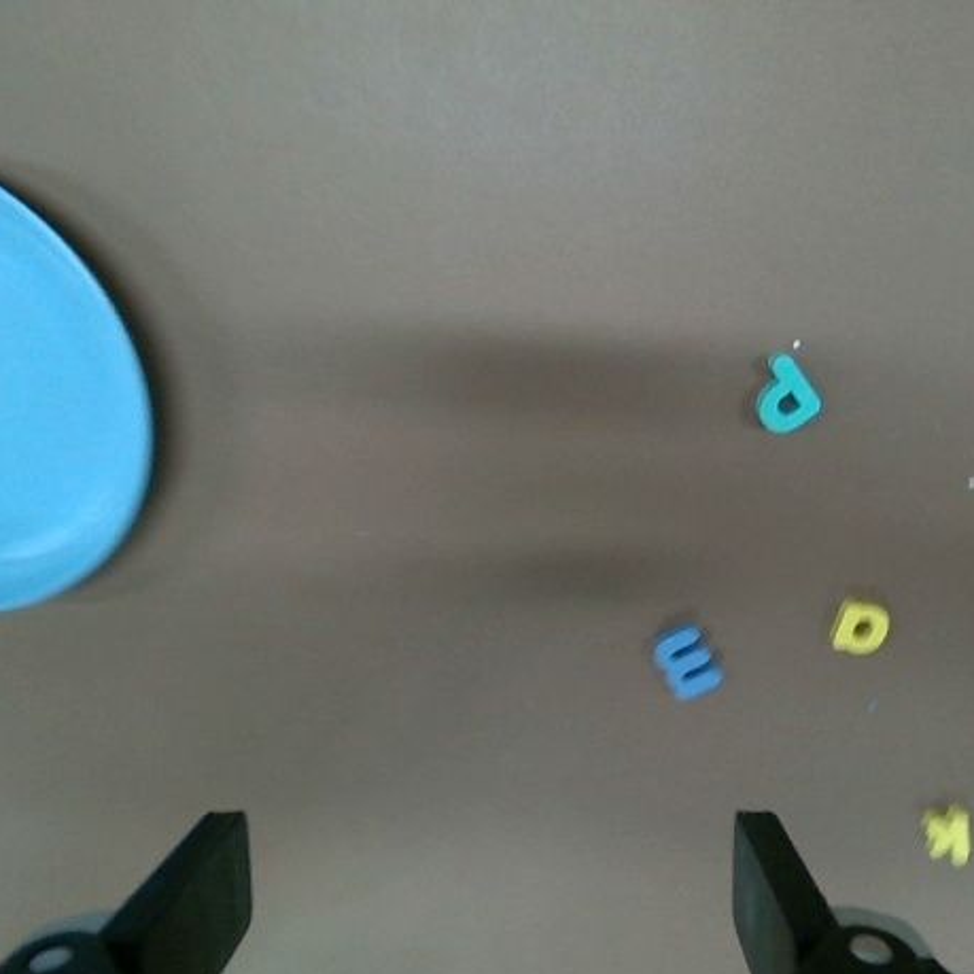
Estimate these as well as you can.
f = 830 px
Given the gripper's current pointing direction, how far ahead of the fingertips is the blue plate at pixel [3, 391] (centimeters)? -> Depth-wise, along the approach, the blue plate at pixel [3, 391] lies in front of the fingers by 19.3 centimeters.
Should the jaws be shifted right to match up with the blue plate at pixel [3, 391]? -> No.
